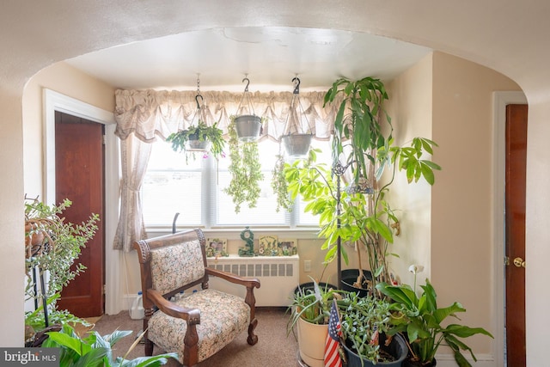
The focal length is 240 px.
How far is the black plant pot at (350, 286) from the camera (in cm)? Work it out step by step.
Edges: (341, 280), (371, 280)
Physical size: about 31.0 cm
Size in pixels = 371 - 341 = 30 px
Depth = focal length * physical size / size in pixels = 240 * 31.0 / 30 = 248.0 cm
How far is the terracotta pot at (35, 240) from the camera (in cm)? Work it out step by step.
Edges: (28, 222), (28, 258)
Physical size: about 16.8 cm
Size in pixels = 258 - 222 = 36 px
Depth = focal length * physical size / size in pixels = 240 * 16.8 / 36 = 112.0 cm
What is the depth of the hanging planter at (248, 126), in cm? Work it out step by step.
Edges: (234, 126), (261, 126)
Physical size: about 23.4 cm
Size in pixels = 261 - 234 = 27 px
Depth = focal length * physical size / size in pixels = 240 * 23.4 / 27 = 208.0 cm
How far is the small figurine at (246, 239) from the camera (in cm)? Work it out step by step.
Edges: (246, 227), (246, 256)
Physical size: about 31.9 cm
Size in pixels = 256 - 227 = 29 px
Depth = focal length * physical size / size in pixels = 240 * 31.9 / 29 = 264.0 cm
